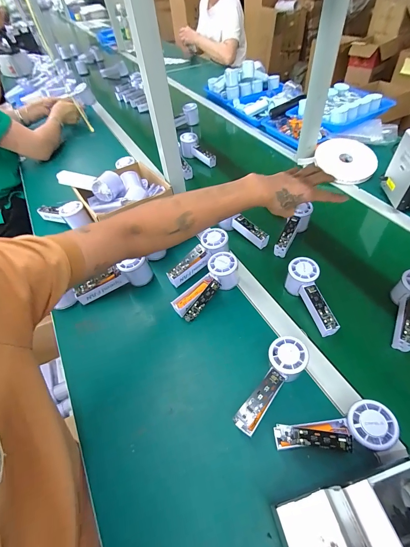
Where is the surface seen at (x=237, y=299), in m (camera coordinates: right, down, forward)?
(0.068, 0.057, 0.512)

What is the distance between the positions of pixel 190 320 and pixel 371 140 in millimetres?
893

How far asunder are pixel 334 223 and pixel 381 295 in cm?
29.5

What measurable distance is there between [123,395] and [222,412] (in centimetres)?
16.7

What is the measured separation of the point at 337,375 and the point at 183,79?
1.952 m

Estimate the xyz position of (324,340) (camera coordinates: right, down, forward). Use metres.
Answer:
(0.243, 0.139, 0.491)

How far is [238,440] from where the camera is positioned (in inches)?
13.34

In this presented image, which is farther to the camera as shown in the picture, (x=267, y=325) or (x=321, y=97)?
(x=321, y=97)

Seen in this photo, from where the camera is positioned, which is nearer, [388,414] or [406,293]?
[388,414]

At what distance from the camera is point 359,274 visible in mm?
519

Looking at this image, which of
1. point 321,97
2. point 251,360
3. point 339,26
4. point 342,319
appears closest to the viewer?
point 251,360

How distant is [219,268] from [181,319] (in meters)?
0.123

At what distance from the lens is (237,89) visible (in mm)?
1286

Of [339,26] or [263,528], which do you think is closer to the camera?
[263,528]

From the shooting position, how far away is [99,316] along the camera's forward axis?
1.732 feet

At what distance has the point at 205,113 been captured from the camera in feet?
4.523

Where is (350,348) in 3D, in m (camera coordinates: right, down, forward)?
(0.285, 0.150, 0.466)

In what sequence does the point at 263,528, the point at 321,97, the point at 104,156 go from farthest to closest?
the point at 104,156 → the point at 321,97 → the point at 263,528

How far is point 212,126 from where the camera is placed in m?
1.433

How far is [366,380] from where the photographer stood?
44.3 cm

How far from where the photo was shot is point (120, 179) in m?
0.720

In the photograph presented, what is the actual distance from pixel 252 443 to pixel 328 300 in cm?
31.0

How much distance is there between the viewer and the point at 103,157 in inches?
46.70
